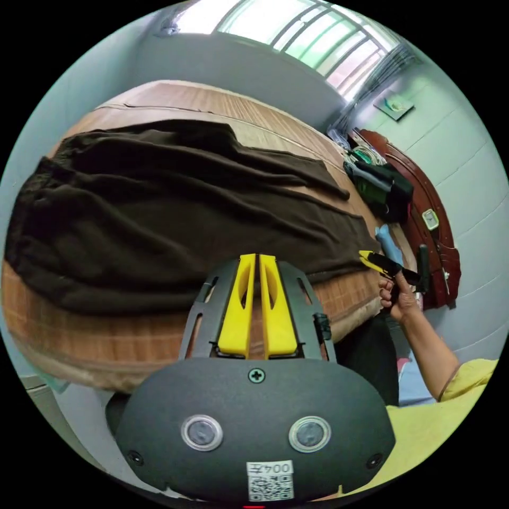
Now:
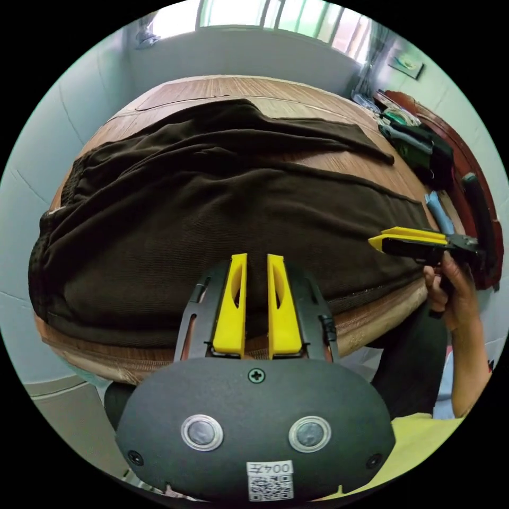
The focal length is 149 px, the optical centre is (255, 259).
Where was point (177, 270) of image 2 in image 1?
[142, 277]
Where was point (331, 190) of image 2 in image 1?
[282, 221]
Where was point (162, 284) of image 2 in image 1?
[127, 288]
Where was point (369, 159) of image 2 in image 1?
[325, 194]
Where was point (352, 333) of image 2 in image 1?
hidden
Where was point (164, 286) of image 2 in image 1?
[129, 290]
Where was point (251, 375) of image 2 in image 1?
on the gripper
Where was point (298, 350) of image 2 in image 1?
on the gripper
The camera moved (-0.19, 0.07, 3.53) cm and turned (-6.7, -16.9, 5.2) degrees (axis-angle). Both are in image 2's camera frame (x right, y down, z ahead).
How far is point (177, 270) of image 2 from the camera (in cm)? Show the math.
Same point in image 1: (142, 277)
Lens distortion: too large to triangulate
Depth by eye ≈ 14.4 cm
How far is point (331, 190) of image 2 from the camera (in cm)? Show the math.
Same point in image 1: (282, 221)
Lens distortion: too large to triangulate
Depth by eye ≈ 21.9 cm
